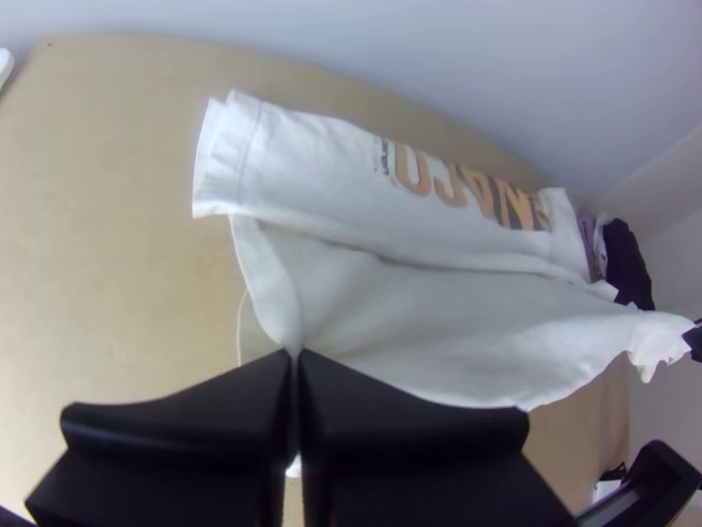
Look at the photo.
**Question:** dist pixel 327,98 to pixel 464,155? Answer in centimeters. No need to be exact. Use a full sentence.
**Answer:** Pixel 464,155 lies at a distance from pixel 327,98 of about 23cm.

**Question:** Give me the range from the camera to pixel 19,239. Answer in centimeters. No need to be exact. Use a full sentence.
**Answer:** The camera depth at pixel 19,239 is 15cm.

**Question:** Please report the distance between the lens and pixel 363,222. Answer in centimeters. No need to be exact. Use a full sentence.
**Answer:** In camera coordinates, pixel 363,222 has a depth of 29cm.

**Question:** Is the distance from the camera to pixel 464,155 greater than the distance to pixel 490,211? (yes/no)
**Answer:** Yes.

**Question:** What's the distance from my viewpoint to pixel 327,98? Answer in centimeters. No need to be exact. Use a full sentence.
**Answer:** As far as I can tell, pixel 327,98 is 37cm from the camera.

**Question:** In the actual world, pixel 17,302 is how far from pixel 490,211? Answer in centimeters. No need to be exact. Use a full sentence.
**Answer:** The segment joining pixel 17,302 and pixel 490,211 has a length of 49cm.

**Question:** Is distance camera to pixel 17,302 smaller than 7cm? (yes/no)
**Answer:** No.

**Question:** Please estimate how far pixel 19,239 lies from pixel 270,152. Answer in centimeters. No need to be exact. Use a full sentence.
**Answer:** From pixel 19,239 to pixel 270,152 it is 22cm.

